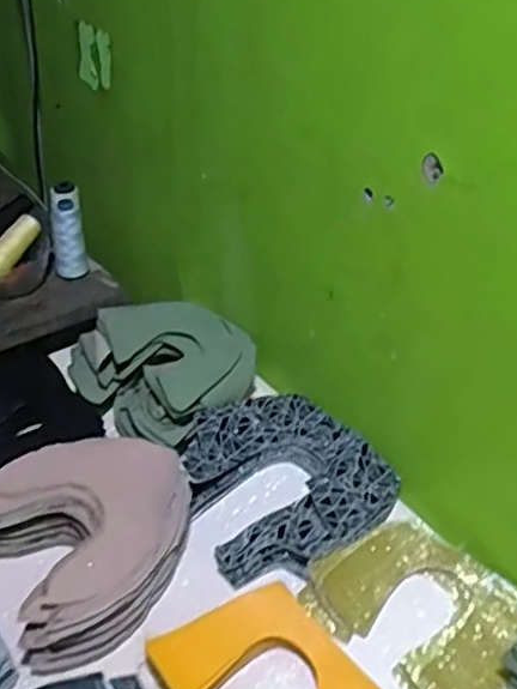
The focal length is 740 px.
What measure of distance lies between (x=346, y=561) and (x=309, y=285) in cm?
25.7

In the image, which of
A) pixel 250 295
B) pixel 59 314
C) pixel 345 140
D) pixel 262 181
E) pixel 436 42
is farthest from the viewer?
pixel 59 314

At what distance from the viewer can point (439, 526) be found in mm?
730

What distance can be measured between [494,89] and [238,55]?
11.43 inches

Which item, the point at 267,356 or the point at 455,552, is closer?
the point at 455,552

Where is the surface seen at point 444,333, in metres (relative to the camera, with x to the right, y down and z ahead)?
(0.152, -0.010, 0.621)

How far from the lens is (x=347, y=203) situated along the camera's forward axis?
65.6 cm

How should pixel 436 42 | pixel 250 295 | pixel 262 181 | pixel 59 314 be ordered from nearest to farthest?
pixel 436 42, pixel 262 181, pixel 250 295, pixel 59 314

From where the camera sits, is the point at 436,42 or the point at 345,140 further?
the point at 345,140

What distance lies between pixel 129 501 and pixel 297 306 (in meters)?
0.261

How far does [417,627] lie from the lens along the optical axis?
0.642 meters

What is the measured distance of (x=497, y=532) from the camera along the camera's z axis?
0.664 meters

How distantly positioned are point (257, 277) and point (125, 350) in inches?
6.50

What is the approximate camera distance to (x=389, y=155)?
599 millimetres

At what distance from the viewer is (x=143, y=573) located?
0.615 meters

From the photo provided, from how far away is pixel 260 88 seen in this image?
0.704 meters

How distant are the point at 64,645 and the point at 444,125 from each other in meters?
0.489

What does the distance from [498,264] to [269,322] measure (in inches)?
12.07

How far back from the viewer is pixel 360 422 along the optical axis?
0.773 m

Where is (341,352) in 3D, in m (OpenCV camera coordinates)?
(0.082, 0.007, 0.744)

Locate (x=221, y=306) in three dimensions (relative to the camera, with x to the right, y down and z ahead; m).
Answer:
(-0.045, -0.047, 0.890)

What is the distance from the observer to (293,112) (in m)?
0.679

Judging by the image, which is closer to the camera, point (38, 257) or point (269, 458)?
point (269, 458)
